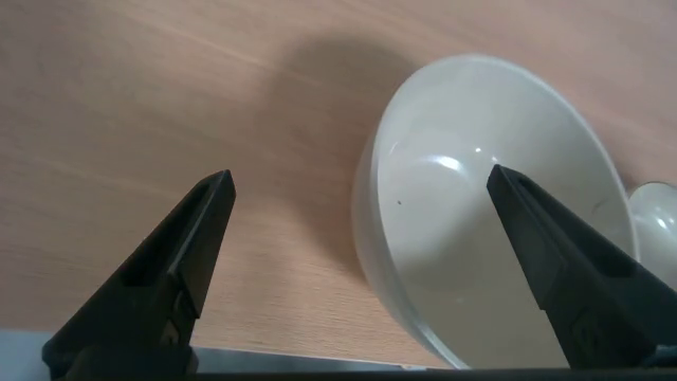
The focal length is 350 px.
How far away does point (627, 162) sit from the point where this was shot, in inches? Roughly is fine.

11 inches

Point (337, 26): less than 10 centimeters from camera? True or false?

False

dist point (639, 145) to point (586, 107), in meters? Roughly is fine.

0.07 meters

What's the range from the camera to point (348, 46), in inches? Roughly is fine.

8 inches

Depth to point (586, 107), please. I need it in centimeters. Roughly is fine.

28 centimeters

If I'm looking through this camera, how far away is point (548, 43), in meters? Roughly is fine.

0.28 meters

